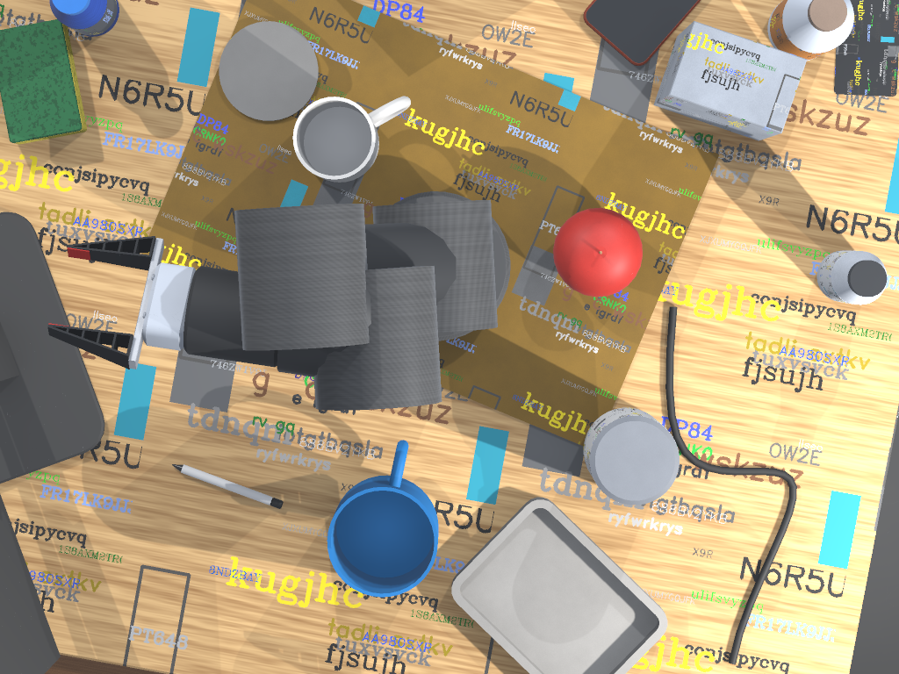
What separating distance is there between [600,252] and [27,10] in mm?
538

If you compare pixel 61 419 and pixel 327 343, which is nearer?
pixel 327 343

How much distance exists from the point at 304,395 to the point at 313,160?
203 mm

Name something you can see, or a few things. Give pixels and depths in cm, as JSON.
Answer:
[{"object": "coaster", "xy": [269, 71], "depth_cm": 218.6}, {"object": "sponge", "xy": [39, 82], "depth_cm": 215.7}]

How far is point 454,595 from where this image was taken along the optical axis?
2188 mm

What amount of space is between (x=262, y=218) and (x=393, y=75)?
0.355 metres

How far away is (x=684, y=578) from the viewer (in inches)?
86.93

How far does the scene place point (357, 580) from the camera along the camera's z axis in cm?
214.1

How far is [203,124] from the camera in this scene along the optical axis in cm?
219.2

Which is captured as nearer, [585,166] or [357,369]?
[357,369]

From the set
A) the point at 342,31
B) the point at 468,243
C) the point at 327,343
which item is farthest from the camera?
the point at 342,31

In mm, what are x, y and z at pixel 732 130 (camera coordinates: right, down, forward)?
(242, -177, 2174)

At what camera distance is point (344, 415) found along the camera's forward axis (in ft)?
7.228

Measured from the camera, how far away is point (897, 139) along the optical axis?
2194 mm

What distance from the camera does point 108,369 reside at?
7.224ft

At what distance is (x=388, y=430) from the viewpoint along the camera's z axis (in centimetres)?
220.4

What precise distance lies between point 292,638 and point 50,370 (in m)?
0.313

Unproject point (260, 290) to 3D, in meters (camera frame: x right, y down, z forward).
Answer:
(-0.140, -0.035, 1.880)
